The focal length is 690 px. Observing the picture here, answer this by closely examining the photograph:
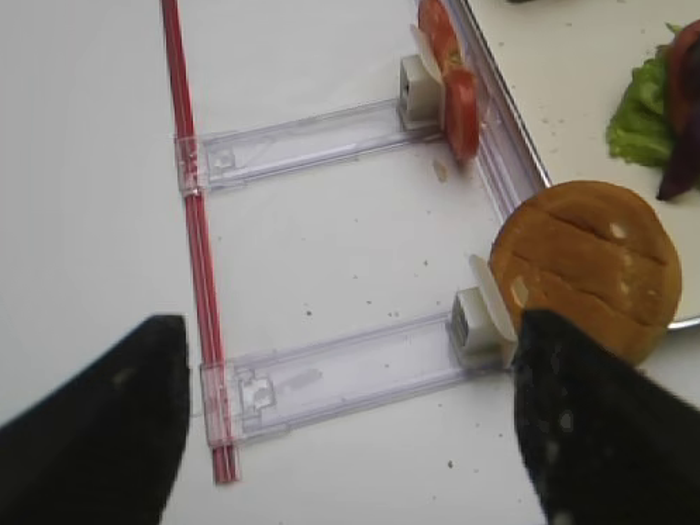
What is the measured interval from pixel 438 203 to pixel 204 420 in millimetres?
162

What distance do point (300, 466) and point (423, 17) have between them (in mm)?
237

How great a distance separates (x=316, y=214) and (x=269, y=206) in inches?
1.05

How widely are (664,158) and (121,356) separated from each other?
0.337m

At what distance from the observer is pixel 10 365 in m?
0.350

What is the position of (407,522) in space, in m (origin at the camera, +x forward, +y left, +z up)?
(0.305, -0.024, -0.110)

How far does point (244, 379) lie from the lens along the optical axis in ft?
1.107

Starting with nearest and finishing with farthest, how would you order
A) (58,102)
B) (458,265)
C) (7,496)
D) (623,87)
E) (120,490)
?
(7,496) < (120,490) < (458,265) < (623,87) < (58,102)

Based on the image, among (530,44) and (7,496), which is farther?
(530,44)

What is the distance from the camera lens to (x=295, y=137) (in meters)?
0.400

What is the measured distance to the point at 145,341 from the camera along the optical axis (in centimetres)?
10.5

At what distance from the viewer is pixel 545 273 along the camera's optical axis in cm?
30.8

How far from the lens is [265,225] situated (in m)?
0.375

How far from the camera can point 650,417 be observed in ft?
0.273

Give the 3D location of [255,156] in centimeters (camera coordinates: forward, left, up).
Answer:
(39.5, 5.5, 6.1)

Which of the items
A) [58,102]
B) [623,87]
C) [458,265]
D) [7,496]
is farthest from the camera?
[58,102]

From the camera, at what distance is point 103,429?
8.6 centimetres

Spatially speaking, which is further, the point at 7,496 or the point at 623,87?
the point at 623,87

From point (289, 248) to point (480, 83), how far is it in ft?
0.479

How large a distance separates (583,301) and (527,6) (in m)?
0.229

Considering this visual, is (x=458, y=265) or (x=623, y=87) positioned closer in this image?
(x=458, y=265)

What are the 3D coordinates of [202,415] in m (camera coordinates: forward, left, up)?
(0.332, 0.069, -0.071)

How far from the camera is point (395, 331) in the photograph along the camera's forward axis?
343 mm
